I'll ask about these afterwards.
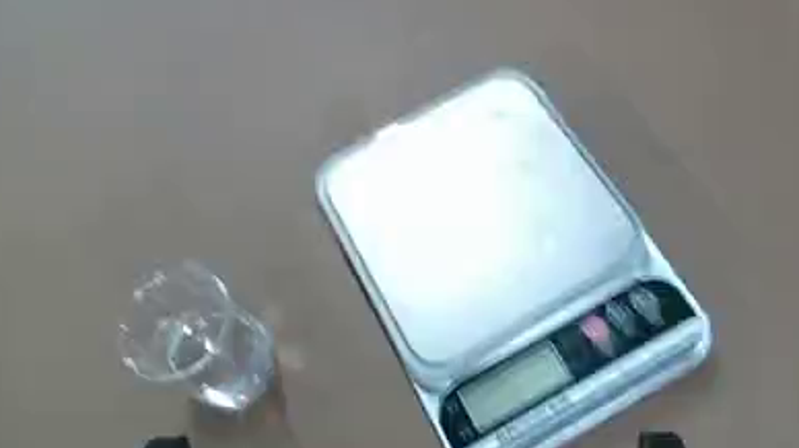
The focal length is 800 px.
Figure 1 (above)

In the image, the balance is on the right.
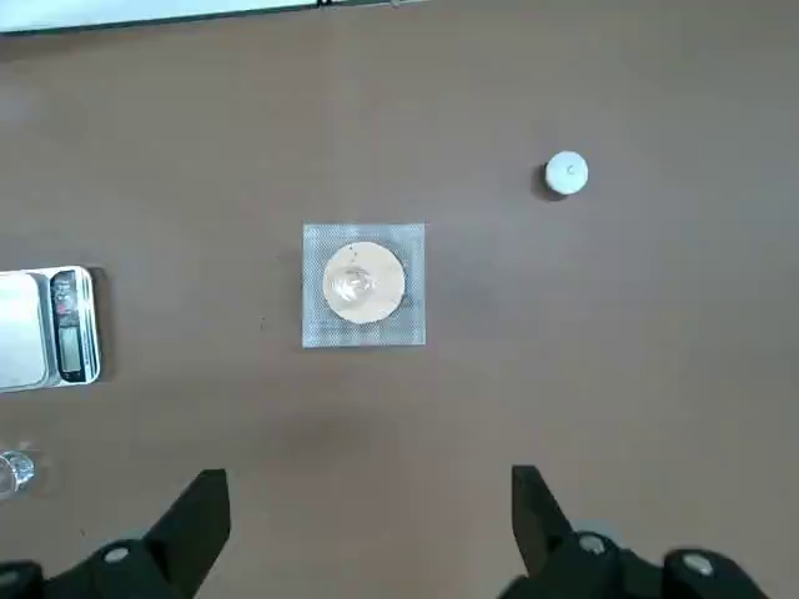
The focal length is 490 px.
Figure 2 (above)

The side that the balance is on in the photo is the left.
